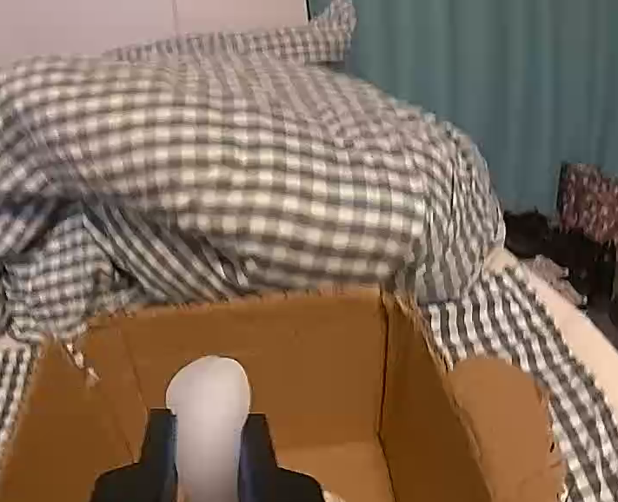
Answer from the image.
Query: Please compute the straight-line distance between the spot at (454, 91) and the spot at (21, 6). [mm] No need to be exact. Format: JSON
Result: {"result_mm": 1256}
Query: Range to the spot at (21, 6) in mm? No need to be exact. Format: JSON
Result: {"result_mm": 1141}
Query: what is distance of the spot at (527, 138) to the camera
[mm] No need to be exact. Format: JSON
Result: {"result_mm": 1730}
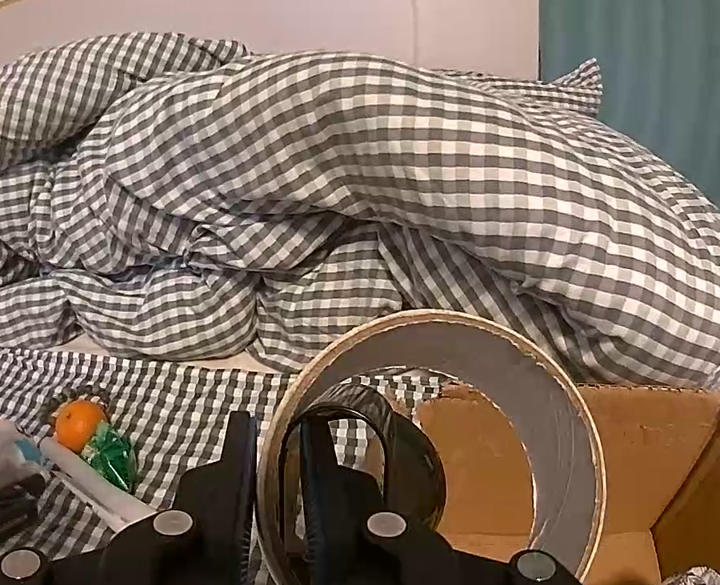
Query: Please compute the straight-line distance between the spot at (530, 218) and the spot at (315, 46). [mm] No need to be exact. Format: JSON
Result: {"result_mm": 1072}
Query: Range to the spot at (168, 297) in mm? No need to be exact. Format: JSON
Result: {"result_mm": 532}
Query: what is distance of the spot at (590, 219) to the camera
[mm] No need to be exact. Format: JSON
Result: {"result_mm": 305}
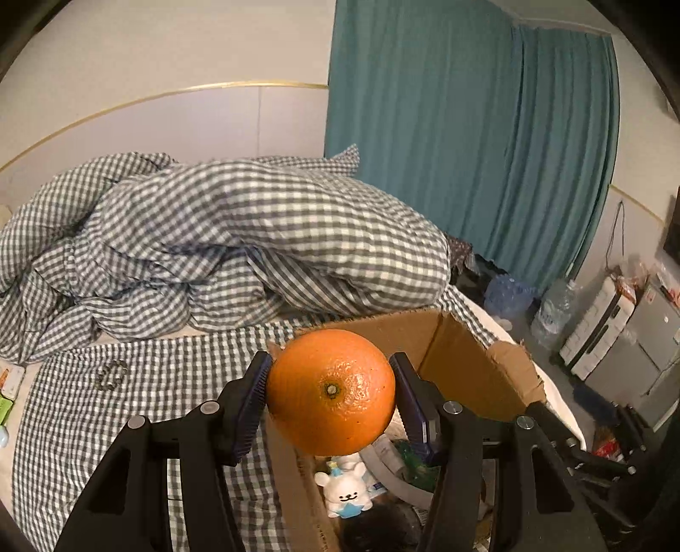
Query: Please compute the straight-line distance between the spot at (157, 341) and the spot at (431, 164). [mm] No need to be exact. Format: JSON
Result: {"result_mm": 1776}
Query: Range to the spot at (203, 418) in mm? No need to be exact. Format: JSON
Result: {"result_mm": 69}
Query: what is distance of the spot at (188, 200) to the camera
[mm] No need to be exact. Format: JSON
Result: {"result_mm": 342}
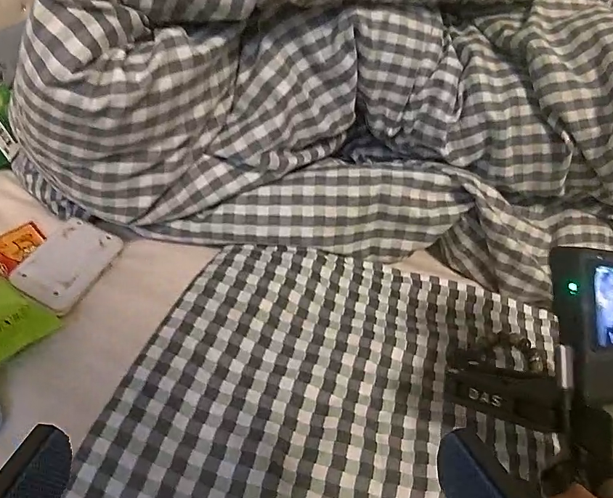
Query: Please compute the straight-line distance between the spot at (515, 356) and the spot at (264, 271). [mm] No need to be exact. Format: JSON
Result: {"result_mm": 235}
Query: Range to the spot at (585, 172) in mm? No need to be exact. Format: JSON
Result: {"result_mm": 359}
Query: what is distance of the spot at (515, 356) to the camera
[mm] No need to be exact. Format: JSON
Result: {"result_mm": 359}
